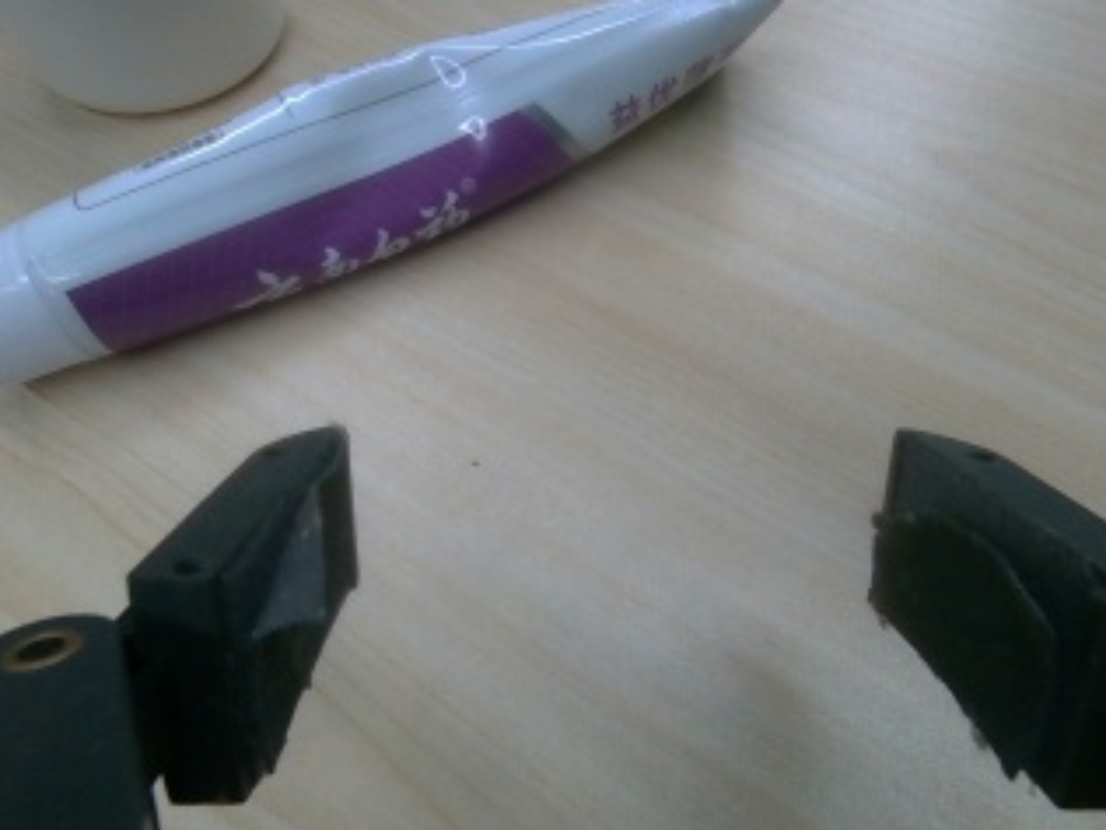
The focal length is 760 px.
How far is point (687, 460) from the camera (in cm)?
15.2
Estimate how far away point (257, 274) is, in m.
0.157
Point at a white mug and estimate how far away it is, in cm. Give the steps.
Location: (145, 36)
Opposite edges: (26, 57), (267, 57)
Apparent span = 267 - 26 = 241 px
True span ~ 6.0 cm
Distance from the camera = focal length * true span / apparent span = 760 * 6.0 / 241 = 18.9 cm
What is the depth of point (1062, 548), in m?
0.068
